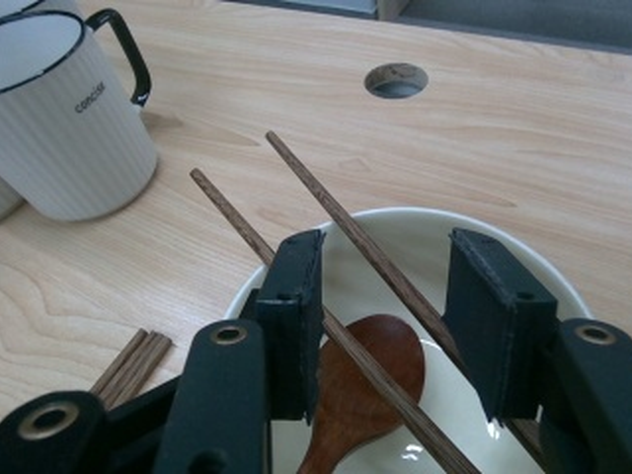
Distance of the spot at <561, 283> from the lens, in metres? 0.133
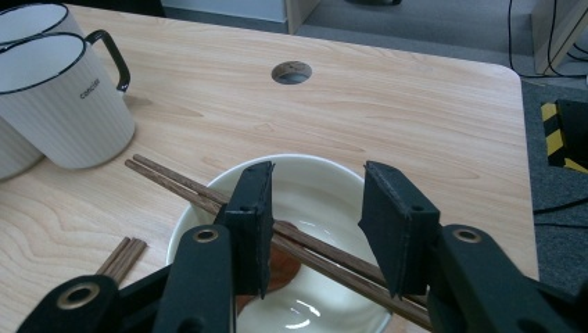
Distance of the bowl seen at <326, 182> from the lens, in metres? 0.193
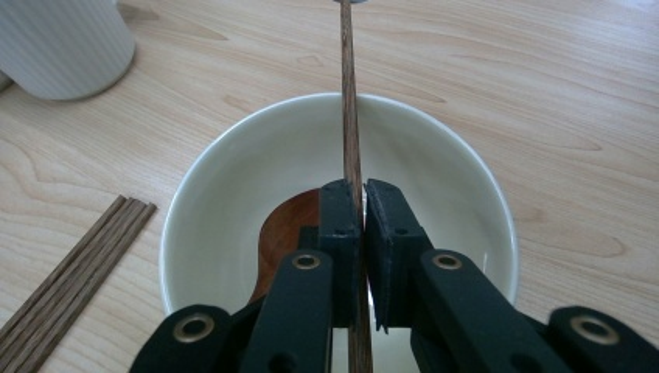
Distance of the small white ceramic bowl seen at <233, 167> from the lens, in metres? 0.143
